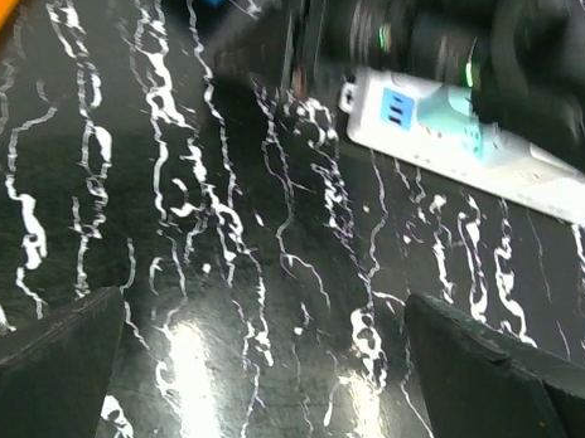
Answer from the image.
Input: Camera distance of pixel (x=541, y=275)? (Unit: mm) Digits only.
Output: 513
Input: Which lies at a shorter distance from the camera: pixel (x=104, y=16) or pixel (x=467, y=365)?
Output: pixel (x=467, y=365)
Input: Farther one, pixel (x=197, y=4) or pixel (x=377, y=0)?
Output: pixel (x=197, y=4)
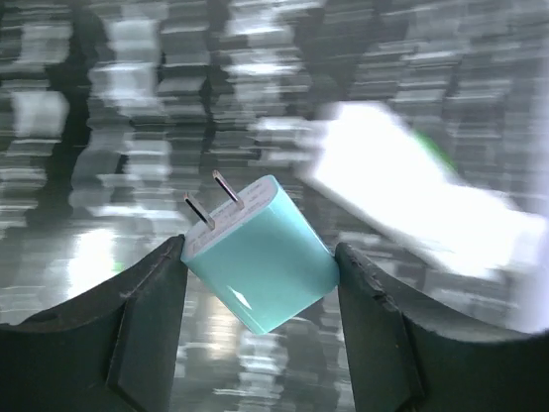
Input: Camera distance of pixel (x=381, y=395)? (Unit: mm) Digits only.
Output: 91
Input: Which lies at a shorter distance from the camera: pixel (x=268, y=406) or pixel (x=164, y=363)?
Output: pixel (x=164, y=363)
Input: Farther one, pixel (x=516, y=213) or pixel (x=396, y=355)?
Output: pixel (x=516, y=213)
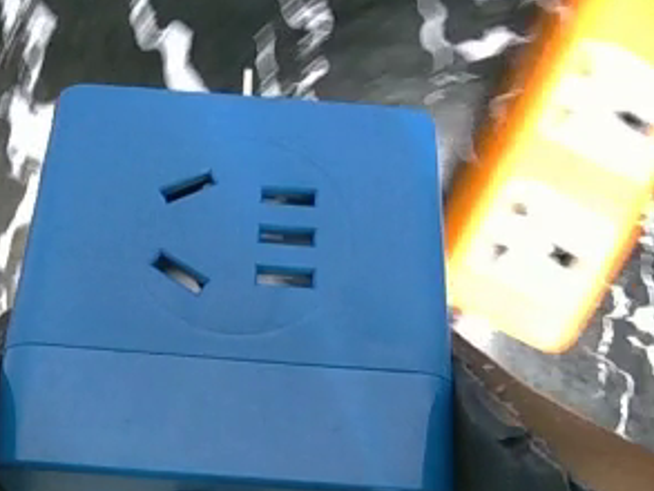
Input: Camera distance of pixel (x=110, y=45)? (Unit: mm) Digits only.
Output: 296
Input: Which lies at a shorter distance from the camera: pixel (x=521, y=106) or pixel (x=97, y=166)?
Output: pixel (x=97, y=166)
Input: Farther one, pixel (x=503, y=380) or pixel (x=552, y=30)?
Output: pixel (x=552, y=30)
